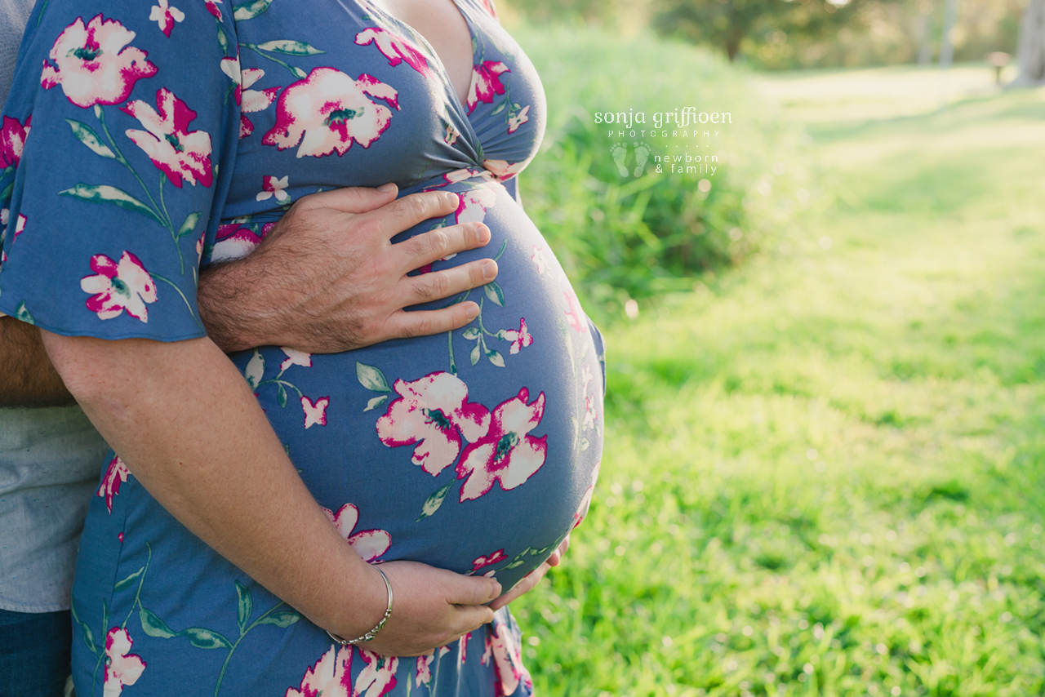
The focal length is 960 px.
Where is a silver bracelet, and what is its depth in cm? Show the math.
Location: (380, 624)
Edge pixels: (347, 645), (391, 584)
Apparent size = sqrt((391 - 347)^2 + (645 - 584)^2) = 75 px
True size: about 5.7 cm
Depth = focal length * true size / apparent size = 960 * 5.7 / 75 = 73.0 cm
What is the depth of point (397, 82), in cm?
70.0
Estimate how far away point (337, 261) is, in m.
0.712
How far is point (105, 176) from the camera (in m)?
0.585
